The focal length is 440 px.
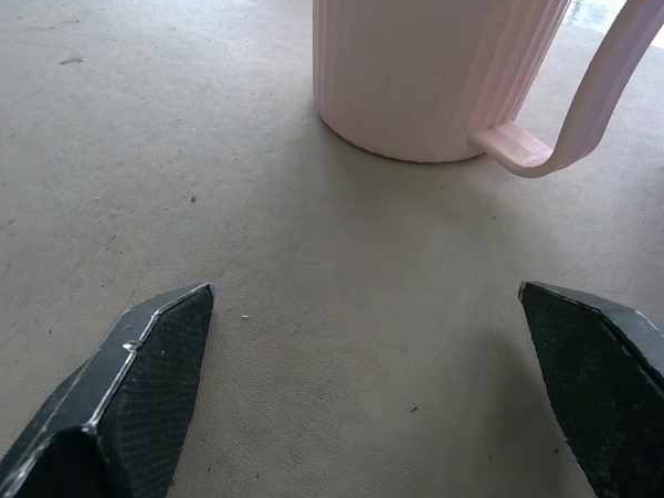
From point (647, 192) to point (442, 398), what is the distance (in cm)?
10.6

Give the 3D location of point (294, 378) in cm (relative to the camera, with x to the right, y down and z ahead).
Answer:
(-0.8, 2.9, 9.7)

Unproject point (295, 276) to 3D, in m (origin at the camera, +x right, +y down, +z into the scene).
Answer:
(-0.010, 0.007, 0.114)

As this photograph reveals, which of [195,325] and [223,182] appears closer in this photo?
[195,325]

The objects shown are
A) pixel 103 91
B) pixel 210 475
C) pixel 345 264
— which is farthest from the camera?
pixel 103 91

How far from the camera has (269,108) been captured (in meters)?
0.164

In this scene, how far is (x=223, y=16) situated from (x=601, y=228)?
7.74 inches

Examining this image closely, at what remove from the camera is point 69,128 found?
152mm

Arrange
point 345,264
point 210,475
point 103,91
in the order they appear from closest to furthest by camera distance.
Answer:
point 210,475 → point 345,264 → point 103,91

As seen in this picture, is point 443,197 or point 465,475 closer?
point 465,475

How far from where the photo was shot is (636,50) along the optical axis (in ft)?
0.292

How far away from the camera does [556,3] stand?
114mm

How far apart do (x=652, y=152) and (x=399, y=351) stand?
130 millimetres

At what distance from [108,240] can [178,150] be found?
4.2cm

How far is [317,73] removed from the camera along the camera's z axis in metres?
0.151

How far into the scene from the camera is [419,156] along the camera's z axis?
14.4 cm

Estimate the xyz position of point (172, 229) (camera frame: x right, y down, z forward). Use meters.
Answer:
(-0.046, -0.006, 0.124)

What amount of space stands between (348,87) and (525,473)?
0.113 m

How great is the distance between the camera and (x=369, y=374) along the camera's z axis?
9.8 cm

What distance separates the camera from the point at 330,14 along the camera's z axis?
0.410 ft

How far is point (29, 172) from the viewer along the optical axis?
137 mm

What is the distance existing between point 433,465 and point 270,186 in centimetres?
9.0
